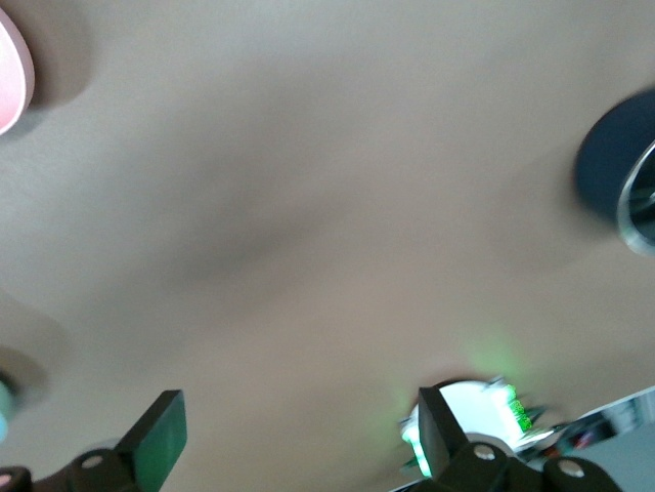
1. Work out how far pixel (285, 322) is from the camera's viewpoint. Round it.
Roughly 54cm from the viewpoint.
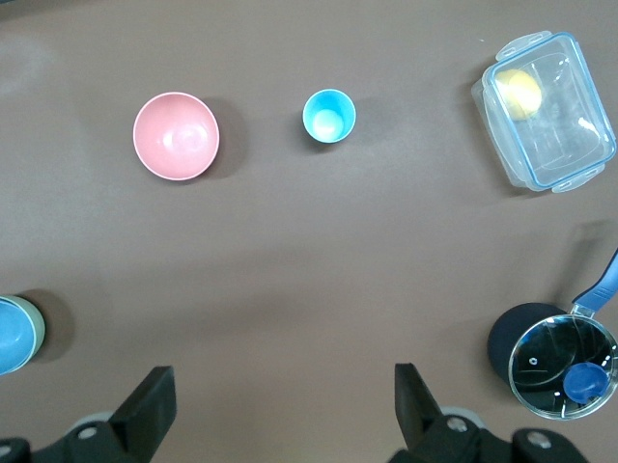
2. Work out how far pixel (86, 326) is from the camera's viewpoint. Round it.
Roughly 67cm from the viewpoint.
